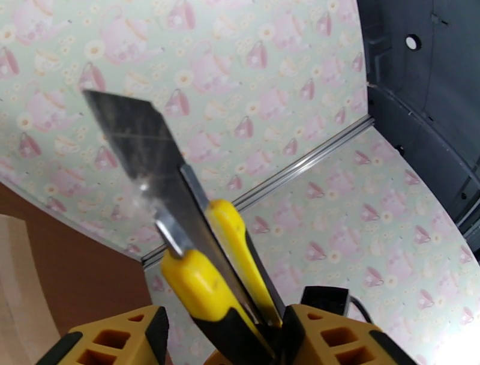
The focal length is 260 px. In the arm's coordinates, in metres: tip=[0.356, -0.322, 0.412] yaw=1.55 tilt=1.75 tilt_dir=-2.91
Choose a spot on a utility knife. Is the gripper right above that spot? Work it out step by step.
Utility knife: pixel (201, 287)
Going straight down, the gripper lands at: (233, 313)
Offset right in the image ≈ -0.029 m
Offset up in the image ≈ -0.029 m, after correcting for the viewing angle (in raw pixels, the point is above the landing spot)
Image right, in the arm's axes = (cos(yaw), sin(yaw)) = (cos(1.55), sin(1.55)) = (0.021, 1.000)
Image up, in the arm's axes = (-sin(yaw), cos(yaw)) = (-1.000, 0.021)
Move = offset right * image right + offset up * image up = -0.029 * (0.021, 1.000) + (-0.029) * (-1.000, 0.021) = (0.028, -0.030) m
New position = tip + move = (0.356, -0.322) + (0.028, -0.030) = (0.384, -0.352) m
Distance to move = sqrt(0.028^2 + (-0.030)^2) = 0.041 m
Lined up (within 0.02 m)? 0.041 >= 0.02, so no
